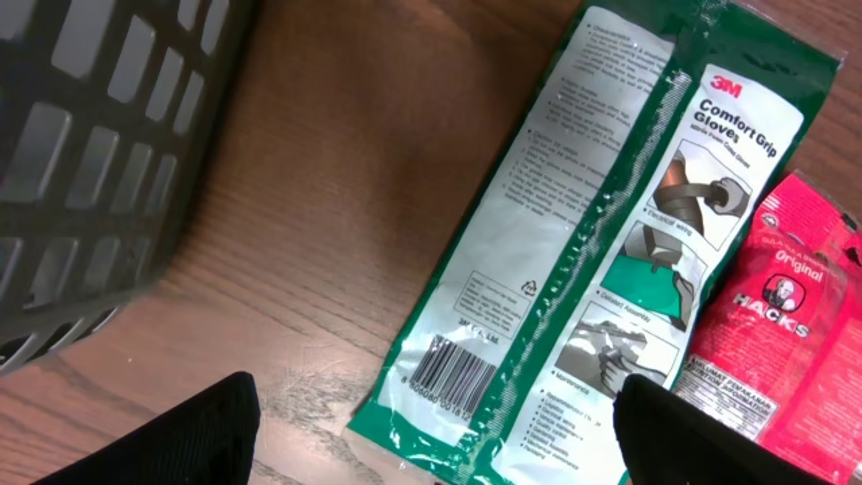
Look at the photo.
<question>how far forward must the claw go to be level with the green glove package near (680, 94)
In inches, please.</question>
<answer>approx. 6.4 in</answer>
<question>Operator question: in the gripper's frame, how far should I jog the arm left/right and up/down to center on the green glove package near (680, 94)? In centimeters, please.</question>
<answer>right by 12.8 cm, up by 4.4 cm</answer>
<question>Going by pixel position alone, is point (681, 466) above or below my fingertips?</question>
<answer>below</answer>
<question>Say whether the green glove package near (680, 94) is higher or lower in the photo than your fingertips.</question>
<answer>higher</answer>
